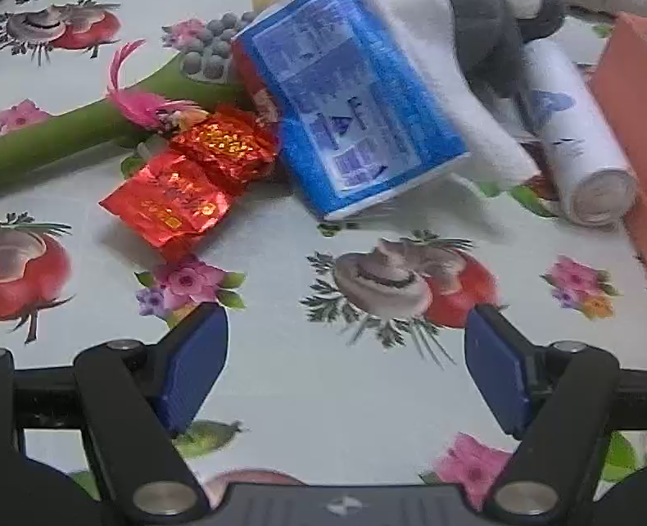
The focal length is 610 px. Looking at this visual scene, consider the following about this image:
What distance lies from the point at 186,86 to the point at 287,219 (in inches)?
4.65

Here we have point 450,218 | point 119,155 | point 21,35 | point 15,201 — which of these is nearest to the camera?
point 15,201

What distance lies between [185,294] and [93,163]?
0.400 ft

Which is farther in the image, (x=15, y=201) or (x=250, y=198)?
(x=250, y=198)

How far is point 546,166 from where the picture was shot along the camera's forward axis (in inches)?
19.27

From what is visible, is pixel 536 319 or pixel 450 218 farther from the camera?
pixel 450 218

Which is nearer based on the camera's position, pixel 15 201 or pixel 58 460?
pixel 58 460

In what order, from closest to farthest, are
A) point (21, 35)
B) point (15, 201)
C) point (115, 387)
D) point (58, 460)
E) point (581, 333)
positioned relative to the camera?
point (115, 387) → point (58, 460) → point (15, 201) → point (581, 333) → point (21, 35)

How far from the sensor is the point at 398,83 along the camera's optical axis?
1.193ft

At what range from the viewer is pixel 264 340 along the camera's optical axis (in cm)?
32.2

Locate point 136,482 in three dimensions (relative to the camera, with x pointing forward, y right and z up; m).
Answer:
(0.066, -0.022, -0.026)

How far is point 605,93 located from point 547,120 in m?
0.079

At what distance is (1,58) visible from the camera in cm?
43.0

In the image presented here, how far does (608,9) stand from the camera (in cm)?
73.5

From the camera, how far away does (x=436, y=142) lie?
36.4 cm

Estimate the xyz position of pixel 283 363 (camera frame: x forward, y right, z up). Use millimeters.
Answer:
(316, -21, -52)

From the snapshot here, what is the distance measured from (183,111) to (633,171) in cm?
34.8

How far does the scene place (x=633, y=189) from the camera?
16.61 inches

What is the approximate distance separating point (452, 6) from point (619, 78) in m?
0.179

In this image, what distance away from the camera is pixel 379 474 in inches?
11.10

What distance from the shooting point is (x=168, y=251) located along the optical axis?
0.331 meters

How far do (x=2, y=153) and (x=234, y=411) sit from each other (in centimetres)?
20.9

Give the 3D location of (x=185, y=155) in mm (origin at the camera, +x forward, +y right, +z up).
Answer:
(360, -83, 64)
